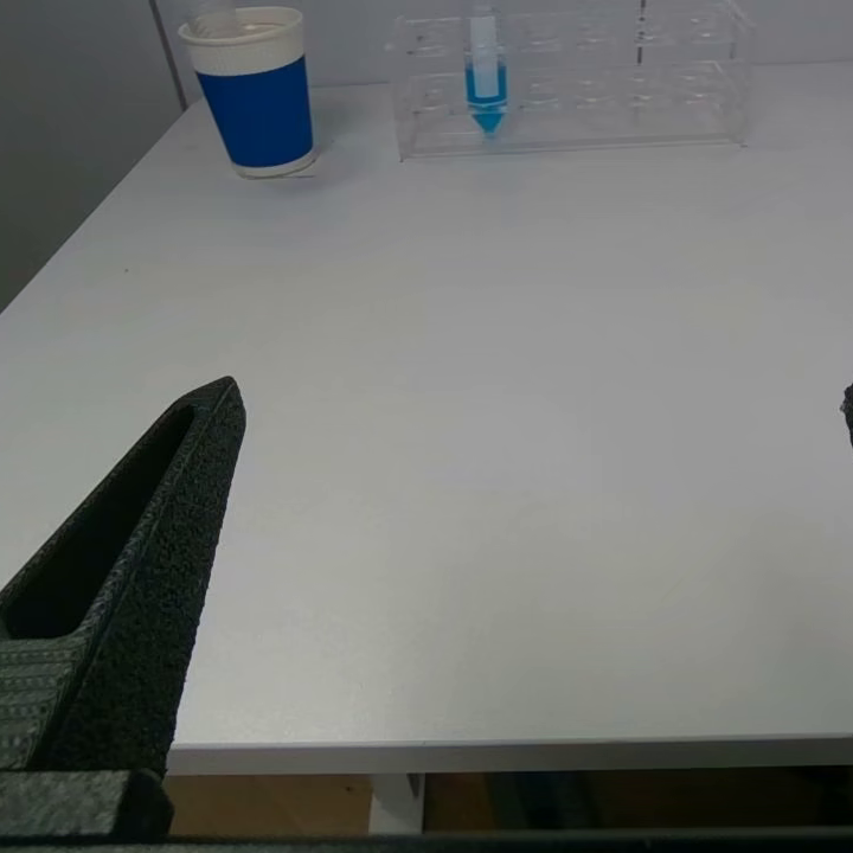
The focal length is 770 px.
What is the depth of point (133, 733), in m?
0.081
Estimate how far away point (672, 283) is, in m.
0.392
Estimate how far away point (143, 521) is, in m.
0.090
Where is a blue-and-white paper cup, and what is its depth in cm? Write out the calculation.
Position in the image: (250, 66)
Edges: (210, 107), (307, 78)
Span in the image = √((307 − 210)² + (107 − 78)²) = 101 px
True span ≈ 6.5 cm
Depth = focal length × true span ÷ span in the image = 770 × 6.5 ÷ 101 = 49.6 cm
